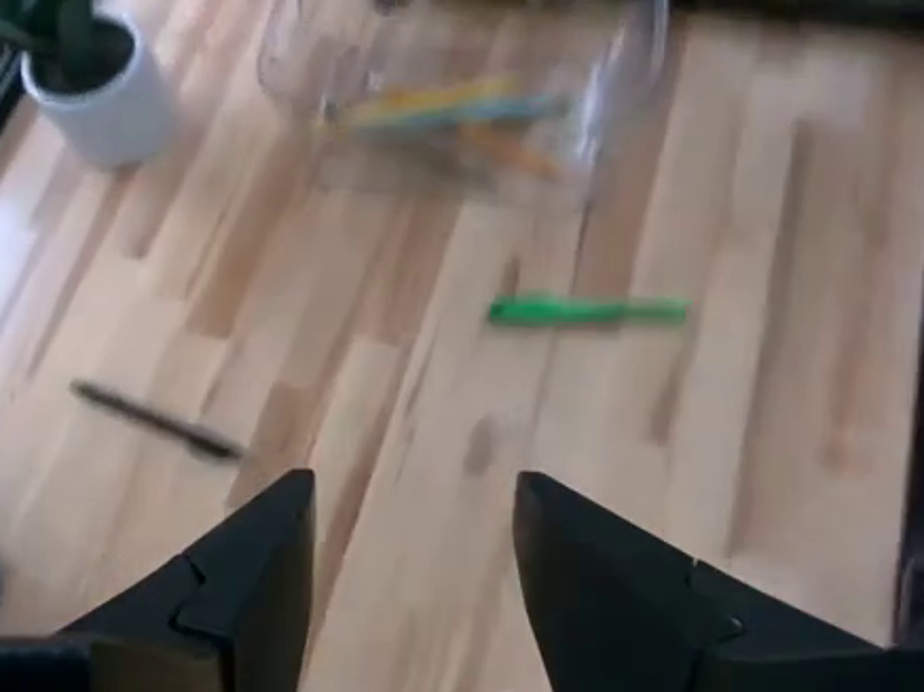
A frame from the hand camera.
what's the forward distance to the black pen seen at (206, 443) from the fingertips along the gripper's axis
33.4 cm or so.
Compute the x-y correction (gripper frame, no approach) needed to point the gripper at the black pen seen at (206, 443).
Shift 12.0 cm left and 14.3 cm down.
